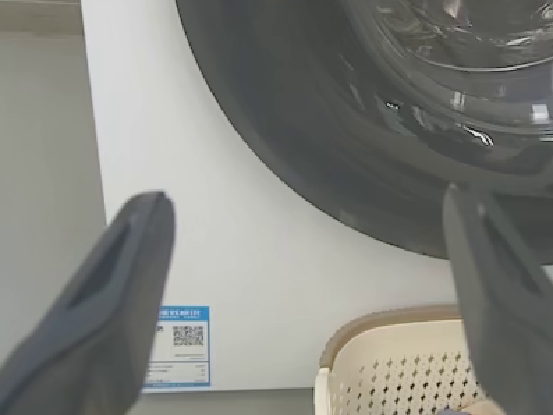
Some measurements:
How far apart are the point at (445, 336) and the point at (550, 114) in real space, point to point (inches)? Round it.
8 in

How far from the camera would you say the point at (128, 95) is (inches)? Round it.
17 in

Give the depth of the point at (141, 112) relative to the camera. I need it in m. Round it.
0.45 m

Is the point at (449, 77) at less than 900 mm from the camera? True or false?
true

